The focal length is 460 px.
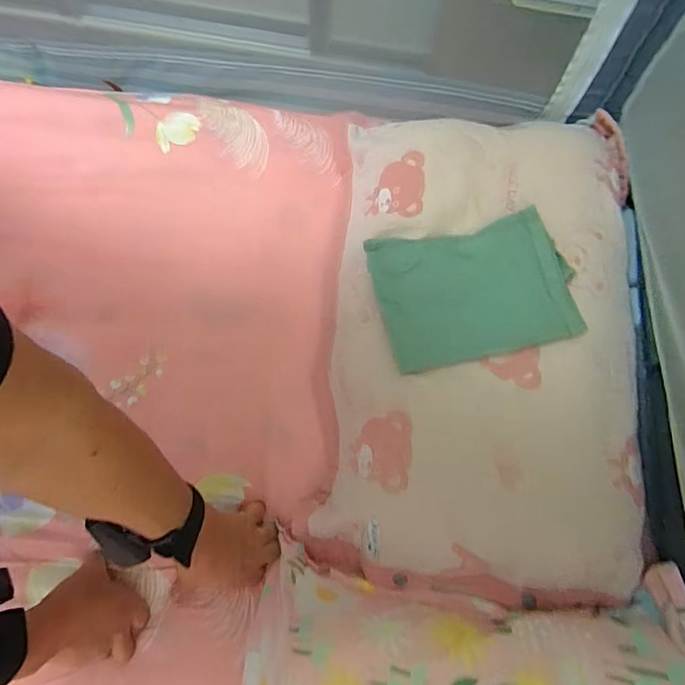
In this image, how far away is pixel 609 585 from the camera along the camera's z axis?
0.423 metres

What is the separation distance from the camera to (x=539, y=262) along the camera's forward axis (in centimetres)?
47.9

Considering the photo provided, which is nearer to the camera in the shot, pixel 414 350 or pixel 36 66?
pixel 414 350

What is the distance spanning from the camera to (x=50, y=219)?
58.0cm

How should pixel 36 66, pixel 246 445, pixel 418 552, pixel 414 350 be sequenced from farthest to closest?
1. pixel 36 66
2. pixel 246 445
3. pixel 414 350
4. pixel 418 552

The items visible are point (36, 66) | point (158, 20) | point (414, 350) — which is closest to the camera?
point (414, 350)

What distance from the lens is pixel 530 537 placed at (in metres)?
0.420

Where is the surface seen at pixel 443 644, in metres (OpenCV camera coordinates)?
(0.086, 0.258, 0.390)

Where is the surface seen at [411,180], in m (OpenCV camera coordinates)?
(0.079, -0.186, 0.526)

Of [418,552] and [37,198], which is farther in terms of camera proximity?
[37,198]

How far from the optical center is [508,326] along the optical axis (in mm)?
481

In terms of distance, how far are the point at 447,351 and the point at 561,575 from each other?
234mm

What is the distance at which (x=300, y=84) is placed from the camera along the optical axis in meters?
0.659

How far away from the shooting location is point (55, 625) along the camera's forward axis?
41.0 cm

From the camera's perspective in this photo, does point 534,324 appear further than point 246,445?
No

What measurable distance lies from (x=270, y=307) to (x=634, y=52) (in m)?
0.499

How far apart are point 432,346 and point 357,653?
0.290 metres

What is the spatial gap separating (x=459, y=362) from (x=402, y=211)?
0.601 feet

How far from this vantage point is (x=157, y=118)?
1.982ft

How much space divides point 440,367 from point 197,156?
1.348 ft

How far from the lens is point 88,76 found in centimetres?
75.1

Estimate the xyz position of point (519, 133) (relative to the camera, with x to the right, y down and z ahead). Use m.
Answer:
(0.208, -0.245, 0.536)

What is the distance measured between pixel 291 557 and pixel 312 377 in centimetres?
19.7
